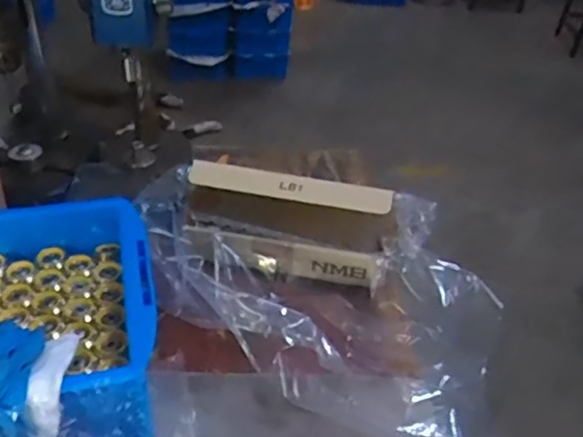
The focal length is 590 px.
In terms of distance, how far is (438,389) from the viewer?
0.58 metres

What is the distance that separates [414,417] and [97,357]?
29.3 centimetres

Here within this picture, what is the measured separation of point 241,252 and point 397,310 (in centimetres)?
18.4

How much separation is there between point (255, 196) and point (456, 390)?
11.68 inches

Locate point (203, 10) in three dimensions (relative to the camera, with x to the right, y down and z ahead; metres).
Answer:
(-0.310, -0.735, 2.082)

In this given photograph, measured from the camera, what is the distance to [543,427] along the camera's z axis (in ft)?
4.26

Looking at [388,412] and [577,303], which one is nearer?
[388,412]

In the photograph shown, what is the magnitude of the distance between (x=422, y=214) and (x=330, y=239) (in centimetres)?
11.4

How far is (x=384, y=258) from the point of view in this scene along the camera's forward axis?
0.64 m

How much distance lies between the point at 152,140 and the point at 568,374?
3.356ft

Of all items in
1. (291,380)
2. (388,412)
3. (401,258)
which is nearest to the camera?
(291,380)

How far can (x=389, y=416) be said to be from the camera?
1.802 feet

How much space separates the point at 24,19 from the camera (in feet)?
2.39

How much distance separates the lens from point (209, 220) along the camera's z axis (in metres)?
0.68

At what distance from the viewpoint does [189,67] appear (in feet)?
7.79

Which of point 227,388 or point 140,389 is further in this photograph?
point 227,388

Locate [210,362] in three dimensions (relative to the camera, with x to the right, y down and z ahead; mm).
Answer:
(-84, 150, 614)

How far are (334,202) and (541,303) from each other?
1.03 m

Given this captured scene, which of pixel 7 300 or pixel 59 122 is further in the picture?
pixel 59 122

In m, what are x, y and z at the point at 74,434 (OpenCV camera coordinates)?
(-0.154, 0.153, 0.418)

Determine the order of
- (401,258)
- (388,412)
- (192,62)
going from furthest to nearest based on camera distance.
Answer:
(192,62)
(401,258)
(388,412)

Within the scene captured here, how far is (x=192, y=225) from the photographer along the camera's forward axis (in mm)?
680

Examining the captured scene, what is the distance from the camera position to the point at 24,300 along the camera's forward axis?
0.56 metres
